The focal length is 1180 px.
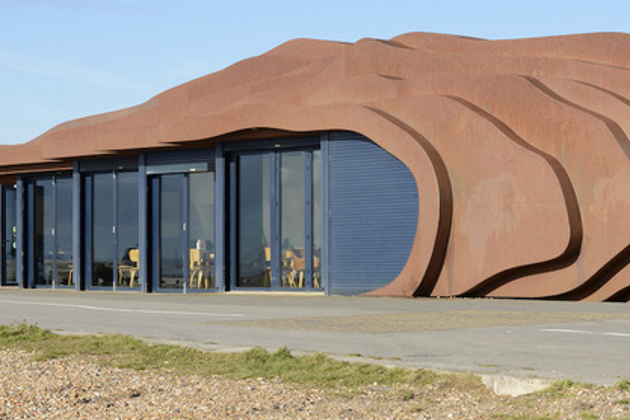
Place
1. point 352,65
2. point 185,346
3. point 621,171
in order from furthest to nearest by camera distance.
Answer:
1. point 352,65
2. point 621,171
3. point 185,346

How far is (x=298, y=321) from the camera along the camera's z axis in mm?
19869

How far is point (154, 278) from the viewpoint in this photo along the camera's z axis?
34.4m

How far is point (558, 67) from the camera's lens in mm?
28841

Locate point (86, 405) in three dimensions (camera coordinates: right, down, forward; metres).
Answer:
(-1.93, 1.66, 9.99)

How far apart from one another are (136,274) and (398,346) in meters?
21.0

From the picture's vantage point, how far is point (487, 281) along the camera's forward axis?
27405 mm

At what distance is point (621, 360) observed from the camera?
12.9 meters

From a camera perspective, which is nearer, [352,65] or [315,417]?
[315,417]

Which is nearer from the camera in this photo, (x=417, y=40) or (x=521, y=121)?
(x=521, y=121)

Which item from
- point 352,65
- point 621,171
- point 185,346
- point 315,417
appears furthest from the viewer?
point 352,65

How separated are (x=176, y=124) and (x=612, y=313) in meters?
14.8

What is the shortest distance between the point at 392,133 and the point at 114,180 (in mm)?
10758

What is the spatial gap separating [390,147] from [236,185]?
5537mm

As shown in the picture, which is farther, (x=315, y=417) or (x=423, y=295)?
(x=423, y=295)

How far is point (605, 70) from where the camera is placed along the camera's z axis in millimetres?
27691

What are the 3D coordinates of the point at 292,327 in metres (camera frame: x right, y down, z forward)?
(-0.35, 1.83, 18.48)

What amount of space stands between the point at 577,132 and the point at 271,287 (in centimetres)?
949

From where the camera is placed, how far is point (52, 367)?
12.5m

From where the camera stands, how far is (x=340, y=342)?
1553 centimetres

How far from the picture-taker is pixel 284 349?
12.8m

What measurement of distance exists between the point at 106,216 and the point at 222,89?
524 cm

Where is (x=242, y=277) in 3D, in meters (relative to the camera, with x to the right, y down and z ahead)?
(-1.99, 1.84, 32.35)
